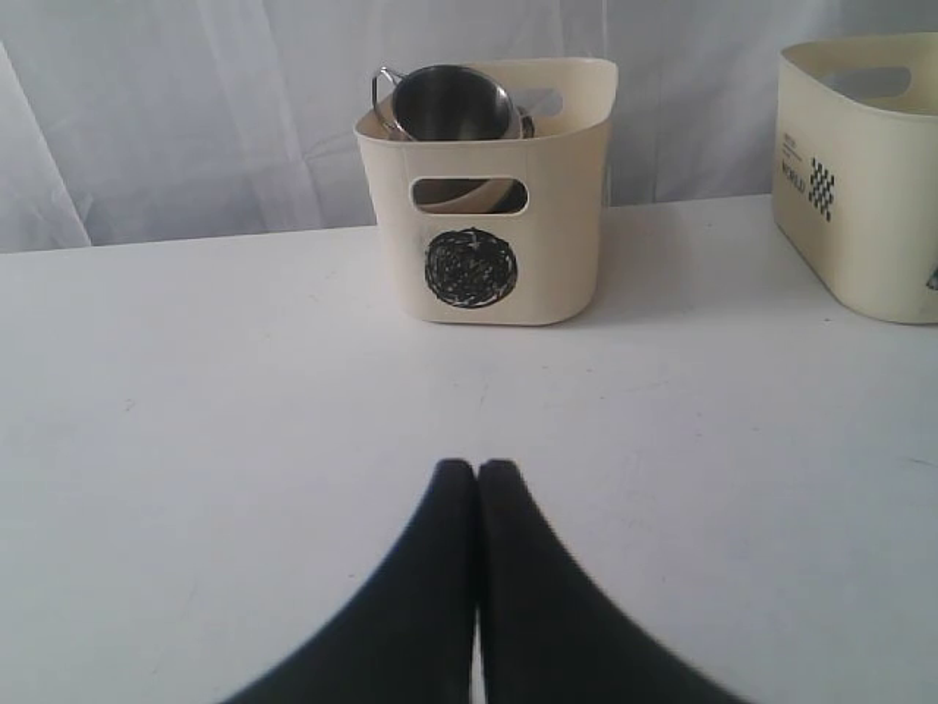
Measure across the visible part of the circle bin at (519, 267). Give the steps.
Physical size ≈ 15.7 cm
Opposite edges: (370, 192), (601, 192)
Size in the image = 601 - 370 = 231 px
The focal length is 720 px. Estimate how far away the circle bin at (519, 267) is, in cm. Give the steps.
Depth = focal length × physical size / size in the image = 720 × 15.7 / 231 = 48.9 cm
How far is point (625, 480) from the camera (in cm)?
38.0
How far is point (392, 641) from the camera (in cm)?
6.8
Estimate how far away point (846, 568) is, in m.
0.322
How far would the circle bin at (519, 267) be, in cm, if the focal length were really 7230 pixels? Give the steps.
Depth = focal length × physical size / size in the image = 7230 × 15.7 / 231 = 491.4 cm
